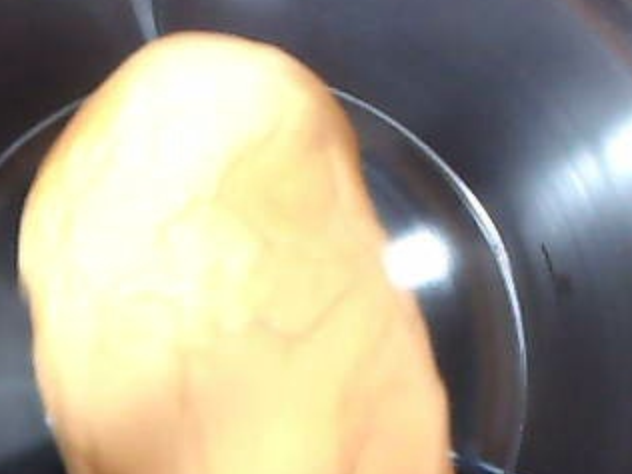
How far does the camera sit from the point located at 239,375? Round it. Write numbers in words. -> Nine centimetres.
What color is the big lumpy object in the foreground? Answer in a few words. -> pale yellow-orange
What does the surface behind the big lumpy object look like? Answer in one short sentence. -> It is dark and shiny, like polished metal, with bright reflections.
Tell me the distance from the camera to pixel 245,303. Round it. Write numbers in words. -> Nine centimetres.
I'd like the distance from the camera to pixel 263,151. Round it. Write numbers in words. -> Ten centimetres.
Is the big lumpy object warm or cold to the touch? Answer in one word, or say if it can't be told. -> Unknown
